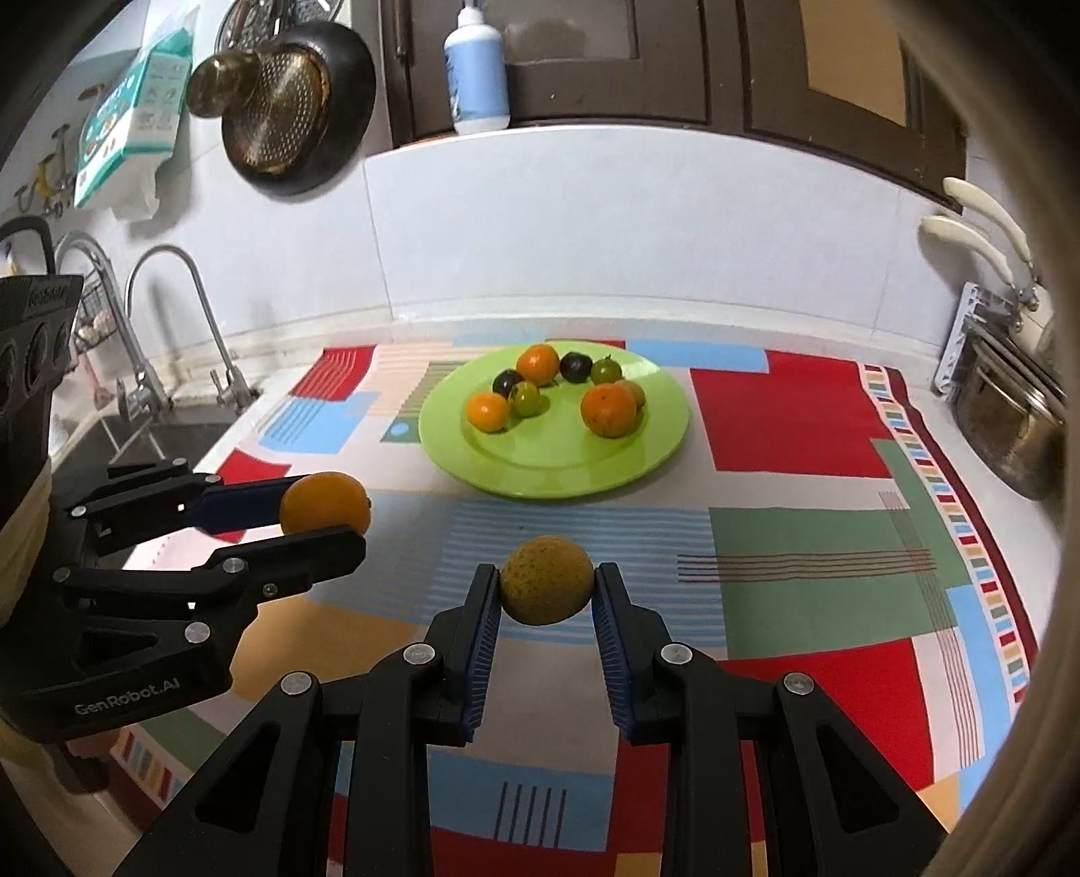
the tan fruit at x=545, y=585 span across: 2.5 centimeters.
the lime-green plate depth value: 30.9 centimeters.
